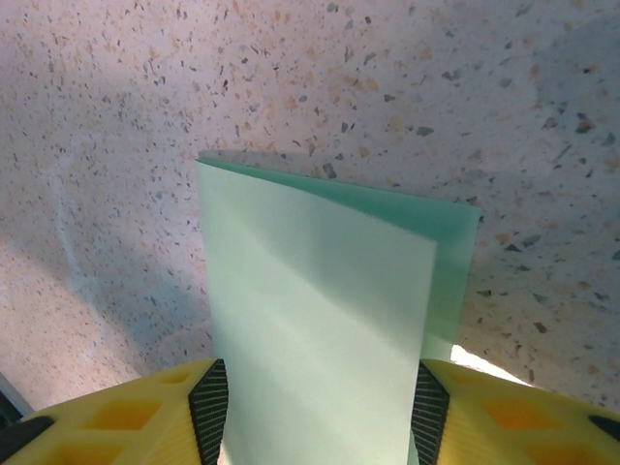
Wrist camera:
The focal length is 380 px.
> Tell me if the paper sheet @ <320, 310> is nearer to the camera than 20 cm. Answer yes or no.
Yes
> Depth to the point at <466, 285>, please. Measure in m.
0.093 m from the camera.
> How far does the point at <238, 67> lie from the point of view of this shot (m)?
Roughly 0.113 m.
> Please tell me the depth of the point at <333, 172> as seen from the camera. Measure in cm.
The depth is 10.5 cm.
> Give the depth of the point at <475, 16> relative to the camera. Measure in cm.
Looks like 7.6 cm.
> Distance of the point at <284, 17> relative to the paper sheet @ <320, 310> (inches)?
3.3 in or so.
